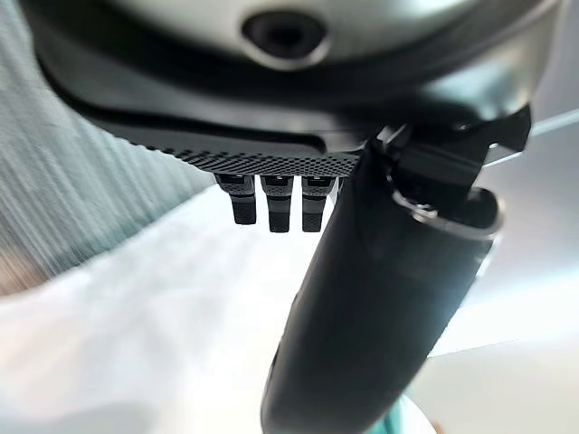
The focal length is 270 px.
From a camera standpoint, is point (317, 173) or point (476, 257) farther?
point (317, 173)

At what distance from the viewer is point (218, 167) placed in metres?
0.108

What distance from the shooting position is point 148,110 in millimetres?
66

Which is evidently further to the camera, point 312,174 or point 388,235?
point 312,174

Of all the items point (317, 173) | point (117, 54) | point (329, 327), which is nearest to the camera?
point (117, 54)

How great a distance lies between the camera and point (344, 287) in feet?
0.243

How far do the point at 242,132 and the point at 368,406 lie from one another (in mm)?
91

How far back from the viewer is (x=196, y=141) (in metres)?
0.077

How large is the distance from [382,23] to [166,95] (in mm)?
47

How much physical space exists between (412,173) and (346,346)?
53mm

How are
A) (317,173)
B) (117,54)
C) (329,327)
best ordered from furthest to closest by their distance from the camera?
(317,173), (329,327), (117,54)

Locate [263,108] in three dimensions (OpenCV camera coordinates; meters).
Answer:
(-0.009, -0.028, 0.064)

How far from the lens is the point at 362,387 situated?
0.274 ft

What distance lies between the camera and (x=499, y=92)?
6.3cm

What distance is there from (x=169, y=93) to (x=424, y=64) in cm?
5.5

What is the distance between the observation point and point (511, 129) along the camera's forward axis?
0.078 meters

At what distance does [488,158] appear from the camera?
83 mm

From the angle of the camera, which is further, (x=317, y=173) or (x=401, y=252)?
(x=317, y=173)

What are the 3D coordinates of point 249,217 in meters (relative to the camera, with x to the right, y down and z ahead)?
(-0.040, -0.008, 0.204)

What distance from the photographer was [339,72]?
0.189 ft

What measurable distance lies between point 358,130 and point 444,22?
2.7 centimetres

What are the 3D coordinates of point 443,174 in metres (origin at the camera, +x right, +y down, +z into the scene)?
(0.039, -0.014, 0.075)
